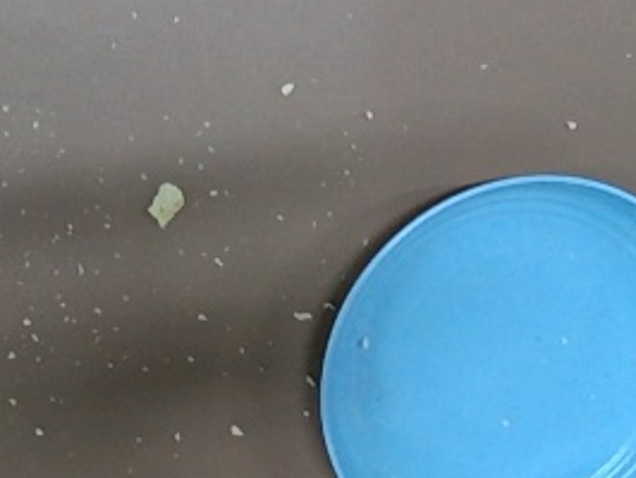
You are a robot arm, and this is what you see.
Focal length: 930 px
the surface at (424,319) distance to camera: 44.8 centimeters
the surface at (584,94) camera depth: 44.3 centimeters
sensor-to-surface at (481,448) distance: 47.0 centimeters
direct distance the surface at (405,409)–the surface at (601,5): 21.2 centimeters
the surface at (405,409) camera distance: 45.7 centimeters
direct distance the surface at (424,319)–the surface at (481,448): 7.5 centimeters
